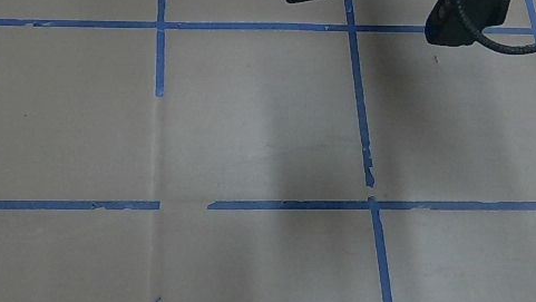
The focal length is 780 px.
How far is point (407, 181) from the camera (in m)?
0.880
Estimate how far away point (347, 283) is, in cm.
82.0
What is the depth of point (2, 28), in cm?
95.6
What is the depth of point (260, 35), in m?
0.973
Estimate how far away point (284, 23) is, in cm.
98.4
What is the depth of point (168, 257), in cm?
82.6
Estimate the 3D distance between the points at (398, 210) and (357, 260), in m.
0.079
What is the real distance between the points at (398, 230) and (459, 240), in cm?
6.7
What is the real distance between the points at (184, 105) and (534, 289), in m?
0.433
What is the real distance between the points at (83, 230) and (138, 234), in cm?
6.0
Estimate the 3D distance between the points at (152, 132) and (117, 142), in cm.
4.1
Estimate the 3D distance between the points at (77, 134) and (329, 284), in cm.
32.8
